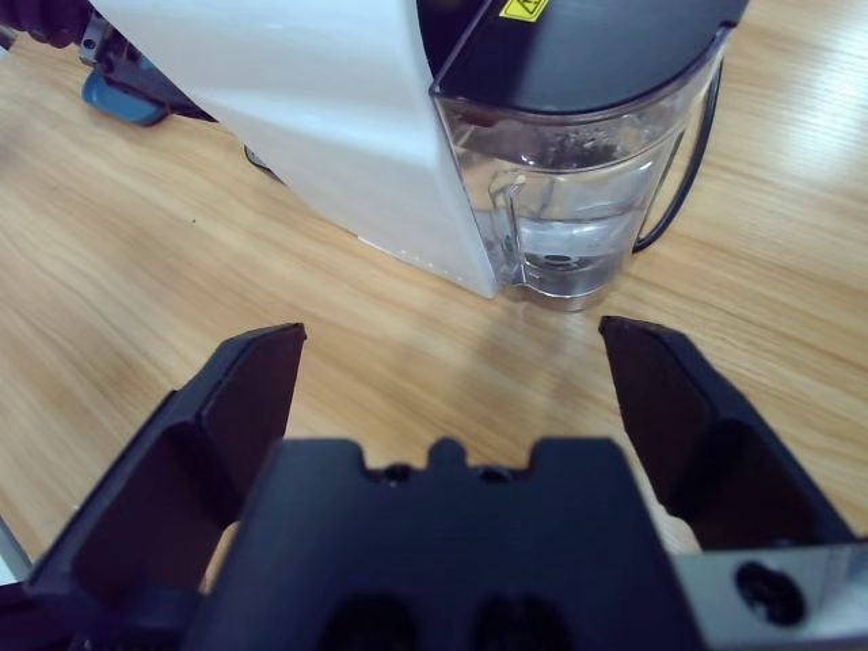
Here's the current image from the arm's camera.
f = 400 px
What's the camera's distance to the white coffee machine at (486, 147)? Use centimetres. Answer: The distance between the camera and the white coffee machine at (486, 147) comes out to 13.1 cm.
